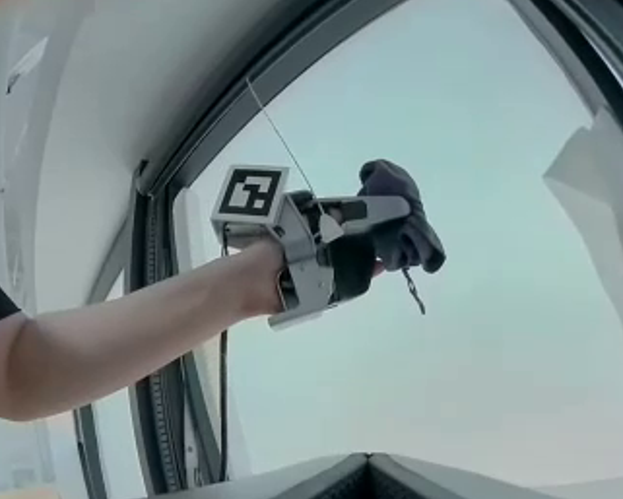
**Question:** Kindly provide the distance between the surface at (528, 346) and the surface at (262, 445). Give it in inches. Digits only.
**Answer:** 19.6

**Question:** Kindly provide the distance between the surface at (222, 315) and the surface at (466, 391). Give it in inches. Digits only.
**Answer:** 11.0

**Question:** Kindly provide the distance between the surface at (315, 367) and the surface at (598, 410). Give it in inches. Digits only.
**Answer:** 15.2

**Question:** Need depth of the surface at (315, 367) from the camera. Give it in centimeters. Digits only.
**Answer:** 43.8

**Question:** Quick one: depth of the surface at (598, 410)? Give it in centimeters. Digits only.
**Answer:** 16.8

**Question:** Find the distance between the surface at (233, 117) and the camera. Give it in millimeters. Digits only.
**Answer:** 624

